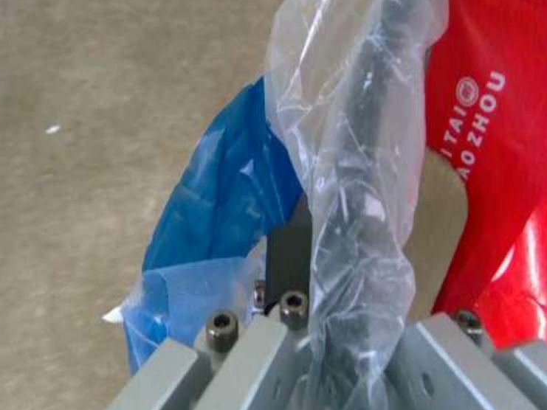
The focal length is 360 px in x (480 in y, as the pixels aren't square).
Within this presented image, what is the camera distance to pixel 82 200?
44.1cm

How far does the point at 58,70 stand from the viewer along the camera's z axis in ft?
1.619

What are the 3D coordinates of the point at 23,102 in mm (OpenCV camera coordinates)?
(-319, -98, 469)

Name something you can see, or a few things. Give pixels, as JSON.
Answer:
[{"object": "red wrapper", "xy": [512, 121]}]

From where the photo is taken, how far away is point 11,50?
49.0cm

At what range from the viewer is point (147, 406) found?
7.2cm

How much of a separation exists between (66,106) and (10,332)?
219mm

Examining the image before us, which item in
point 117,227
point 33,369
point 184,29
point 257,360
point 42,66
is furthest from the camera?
point 184,29

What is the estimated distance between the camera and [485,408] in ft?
0.223

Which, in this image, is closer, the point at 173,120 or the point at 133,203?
the point at 133,203

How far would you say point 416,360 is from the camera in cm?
9.0

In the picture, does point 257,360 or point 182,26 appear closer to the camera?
point 257,360

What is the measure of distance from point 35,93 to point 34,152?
6.7 centimetres

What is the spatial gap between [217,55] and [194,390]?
1.678 feet

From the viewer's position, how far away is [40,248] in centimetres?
41.4

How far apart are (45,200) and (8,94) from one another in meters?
0.127

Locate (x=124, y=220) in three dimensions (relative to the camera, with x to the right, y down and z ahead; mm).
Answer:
(-180, 15, 442)

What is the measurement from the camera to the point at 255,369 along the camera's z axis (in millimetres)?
78
